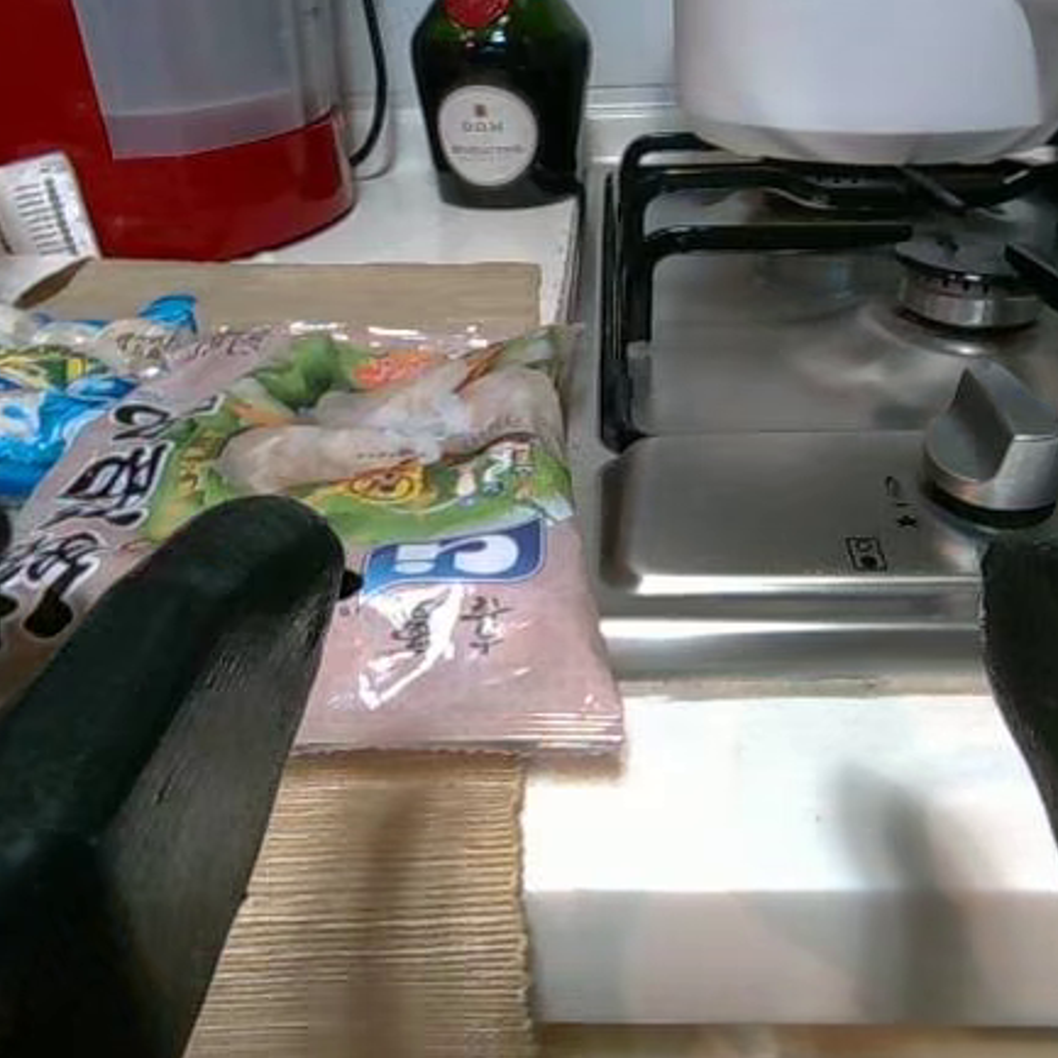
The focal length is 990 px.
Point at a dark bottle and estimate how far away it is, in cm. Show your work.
Pixel: (502, 50)
Endpoints: (411, 48), (590, 48)
Span in pixels = 590 - 411 = 179 px
Physical span ~ 9.7 cm
Distance from the camera = focal length * physical span / span in pixels = 990 * 9.7 / 179 = 53.6 cm
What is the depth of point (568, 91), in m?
0.539
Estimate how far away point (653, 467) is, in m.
0.241
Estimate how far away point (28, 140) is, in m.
0.446
